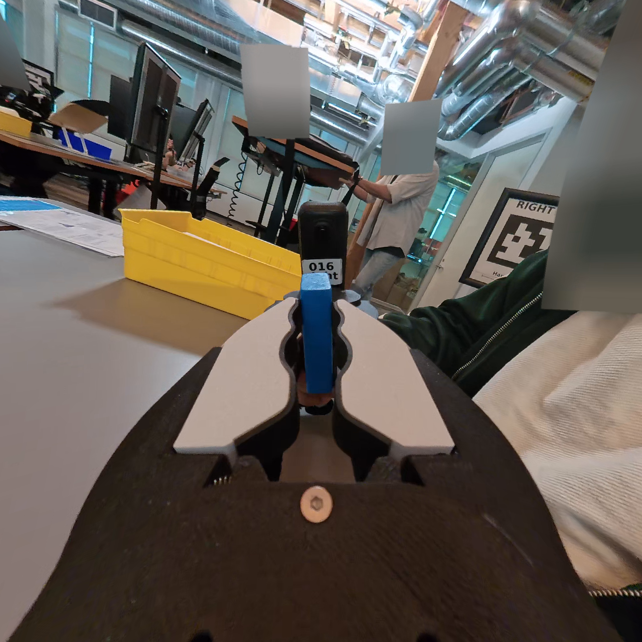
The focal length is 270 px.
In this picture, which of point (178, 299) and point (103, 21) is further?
point (103, 21)

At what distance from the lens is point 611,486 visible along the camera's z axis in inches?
6.98

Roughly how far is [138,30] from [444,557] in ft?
26.406

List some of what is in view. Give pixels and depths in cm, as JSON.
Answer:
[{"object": "person", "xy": [393, 215], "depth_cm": 201.3}, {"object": "yellow bin", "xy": [195, 263], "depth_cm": 40.5}, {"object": "blue block", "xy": [316, 340], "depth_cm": 13.4}, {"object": "grey table", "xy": [87, 347], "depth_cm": 26.2}]

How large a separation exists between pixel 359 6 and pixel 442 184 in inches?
104.32

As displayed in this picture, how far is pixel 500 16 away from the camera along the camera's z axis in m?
1.776

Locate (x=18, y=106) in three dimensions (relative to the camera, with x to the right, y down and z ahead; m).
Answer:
(-2.254, -1.598, 2.007)

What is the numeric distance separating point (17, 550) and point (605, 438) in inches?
14.55

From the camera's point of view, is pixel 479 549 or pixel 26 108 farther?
pixel 26 108

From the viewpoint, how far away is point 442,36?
2.289 metres

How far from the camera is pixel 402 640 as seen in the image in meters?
0.036

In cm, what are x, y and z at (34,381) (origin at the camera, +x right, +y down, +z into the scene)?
(-22.4, 4.7, 21.1)

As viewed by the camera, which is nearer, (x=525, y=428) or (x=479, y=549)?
(x=479, y=549)

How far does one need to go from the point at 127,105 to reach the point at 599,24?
662.4 centimetres

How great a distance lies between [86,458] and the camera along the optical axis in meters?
0.175

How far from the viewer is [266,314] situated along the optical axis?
0.369 ft

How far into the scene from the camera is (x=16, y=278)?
32.3 cm

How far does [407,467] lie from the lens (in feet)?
0.204
